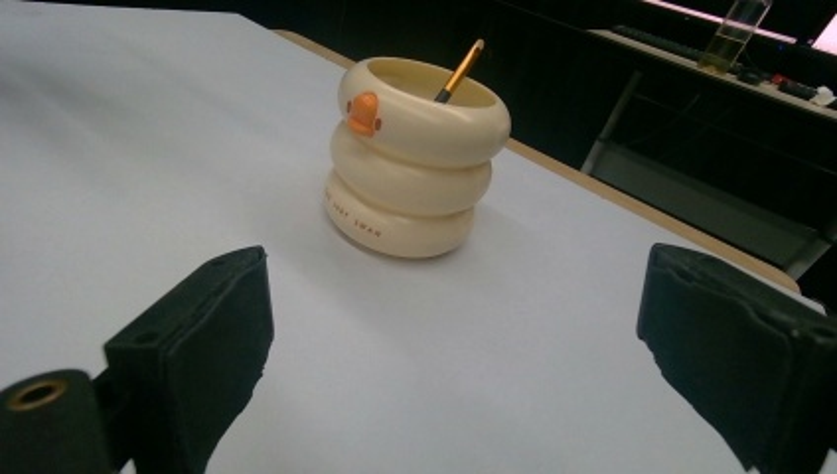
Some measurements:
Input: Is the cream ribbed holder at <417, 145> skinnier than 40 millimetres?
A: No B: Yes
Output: A
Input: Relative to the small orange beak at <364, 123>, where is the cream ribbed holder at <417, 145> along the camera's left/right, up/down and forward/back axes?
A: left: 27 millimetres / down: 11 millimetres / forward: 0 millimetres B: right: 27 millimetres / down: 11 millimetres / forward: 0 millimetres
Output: B
